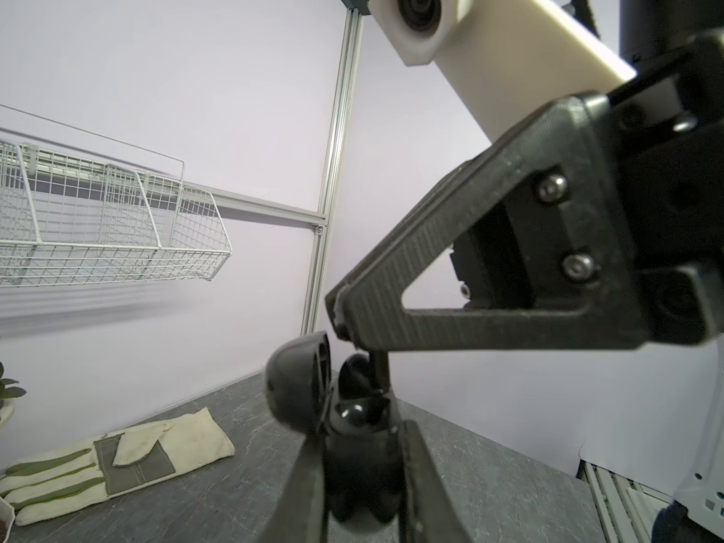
Q1. Which of these is closer to the viewer: the spot at (92, 524) or the black charging case at (358, 489)?
A1. black charging case at (358, 489)

Q2. So is the spot at (380, 425) further from the camera than 190 mm, would you say? Yes or no?
A2. No

Q3. Range to the spot at (107, 394)? (Unit: mm)
A3. 496

